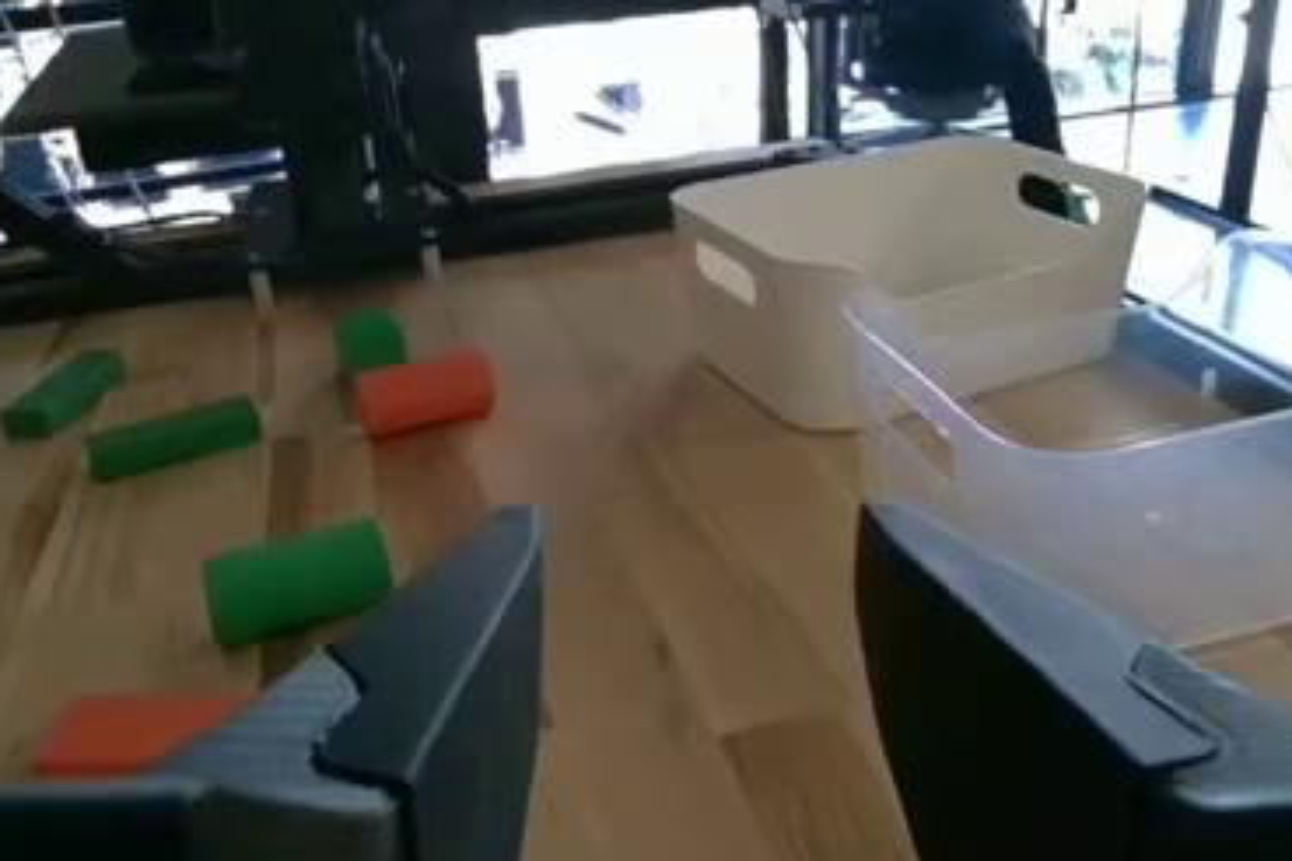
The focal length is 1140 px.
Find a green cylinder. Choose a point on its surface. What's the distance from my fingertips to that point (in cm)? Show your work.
Where the fingertips would meet: at (713, 547), depth ≈ 10.9 cm
Green cylinder: at (292, 582), depth ≈ 38.6 cm
Forward = object depth − fingertip depth = 38.6 − 10.9 = 27.7 cm
Right of the fingertips ≈ -11.6 cm
Down from the fingertips ≈ 5.9 cm
Straight-line distance = √(forward² + right² + down²) = √(27.7² + (-11.6)² + 5.9²) = 30.6 cm
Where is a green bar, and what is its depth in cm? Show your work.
Location: (61, 400)
Opposite edges: (8, 436), (119, 357)
Apparent size = √((119 − 8)² + (436 − 357)²) = 136 px
True size ≈ 7.2 cm
Depth = focal length × true size / apparent size = 1140 × 7.2 / 136 = 60.4 cm
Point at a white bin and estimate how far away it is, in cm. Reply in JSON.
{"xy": [901, 222], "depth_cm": 65.2}
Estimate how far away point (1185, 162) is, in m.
3.597
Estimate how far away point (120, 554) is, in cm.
44.8
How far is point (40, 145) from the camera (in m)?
1.034
